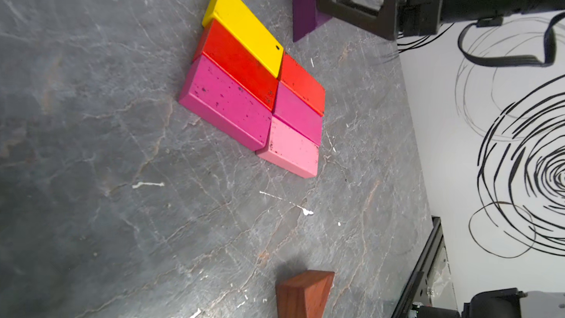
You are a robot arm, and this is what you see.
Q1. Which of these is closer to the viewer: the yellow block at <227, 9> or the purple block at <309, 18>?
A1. yellow block

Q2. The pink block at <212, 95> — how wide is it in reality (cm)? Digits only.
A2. 3.1

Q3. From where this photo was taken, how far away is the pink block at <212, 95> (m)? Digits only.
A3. 0.158

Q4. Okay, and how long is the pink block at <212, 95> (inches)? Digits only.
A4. 2.4

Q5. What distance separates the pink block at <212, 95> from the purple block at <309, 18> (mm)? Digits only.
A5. 147

